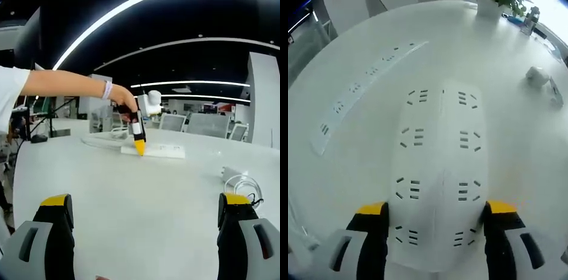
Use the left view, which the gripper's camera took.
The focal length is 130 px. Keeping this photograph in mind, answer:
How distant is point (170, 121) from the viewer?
198.6cm

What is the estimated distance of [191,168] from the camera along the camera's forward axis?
31.1 centimetres

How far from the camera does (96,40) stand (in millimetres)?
2380

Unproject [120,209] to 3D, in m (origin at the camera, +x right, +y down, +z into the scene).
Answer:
(-0.029, 0.098, 0.159)

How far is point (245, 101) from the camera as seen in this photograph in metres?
3.731

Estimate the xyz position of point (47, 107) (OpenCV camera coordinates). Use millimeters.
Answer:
(-1215, -424, 1301)

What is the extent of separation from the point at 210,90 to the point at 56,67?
6.028 metres

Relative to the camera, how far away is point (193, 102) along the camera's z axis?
4.934 meters

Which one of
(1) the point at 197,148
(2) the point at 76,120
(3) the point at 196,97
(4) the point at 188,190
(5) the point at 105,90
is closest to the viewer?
(4) the point at 188,190

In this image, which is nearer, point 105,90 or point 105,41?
point 105,90

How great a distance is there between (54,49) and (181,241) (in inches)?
167.31

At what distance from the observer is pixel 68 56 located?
2.724 metres

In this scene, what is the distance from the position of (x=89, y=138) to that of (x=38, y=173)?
42.1 cm

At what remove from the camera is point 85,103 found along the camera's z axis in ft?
15.236

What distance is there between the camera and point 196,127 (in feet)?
4.017

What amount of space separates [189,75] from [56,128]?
14.954 ft

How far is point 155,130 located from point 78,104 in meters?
5.098

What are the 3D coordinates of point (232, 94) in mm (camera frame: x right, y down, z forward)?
(3853, -1953, 4077)

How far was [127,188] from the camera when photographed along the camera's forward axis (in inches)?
8.50

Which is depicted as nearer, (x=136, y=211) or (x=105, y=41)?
(x=136, y=211)

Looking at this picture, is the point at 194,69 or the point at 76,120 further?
the point at 194,69

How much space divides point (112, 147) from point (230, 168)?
40.4cm

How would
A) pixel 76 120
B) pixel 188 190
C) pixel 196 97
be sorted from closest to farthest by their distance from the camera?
pixel 188 190 → pixel 76 120 → pixel 196 97
